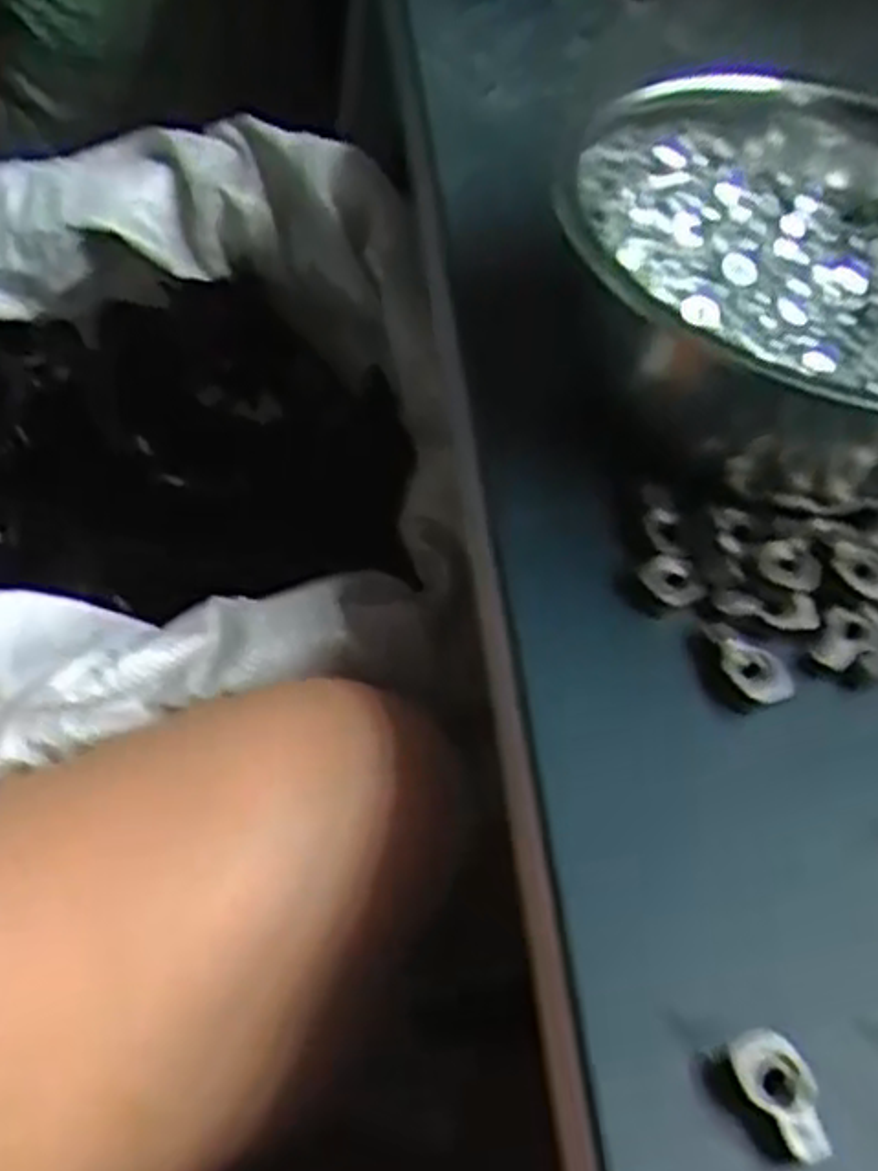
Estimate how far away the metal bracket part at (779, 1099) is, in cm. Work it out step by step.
Edge pixels: (744, 1032), (828, 1158)
Physical size ≈ 3.6 cm
Size in the image = sqrt((828 - 744)^2 + (1158 - 1032)^2) = 151 px
Focal length ≈ 1220 px
Distance from the camera = focal length * physical size / size in the image = 1220 * 3.6 / 151 = 29.1 cm
